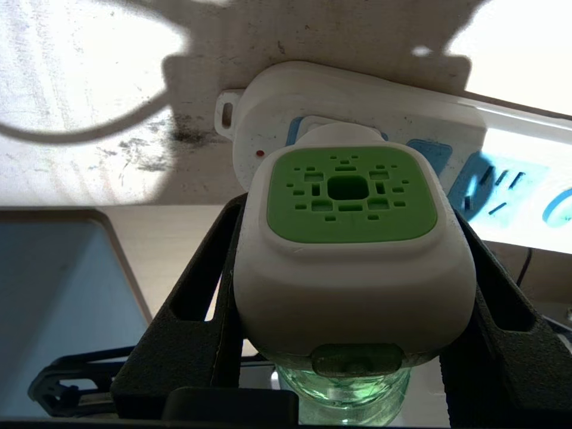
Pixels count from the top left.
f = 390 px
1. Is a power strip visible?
Yep
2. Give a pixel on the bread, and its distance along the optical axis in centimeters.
Not in frame
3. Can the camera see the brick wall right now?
Nope
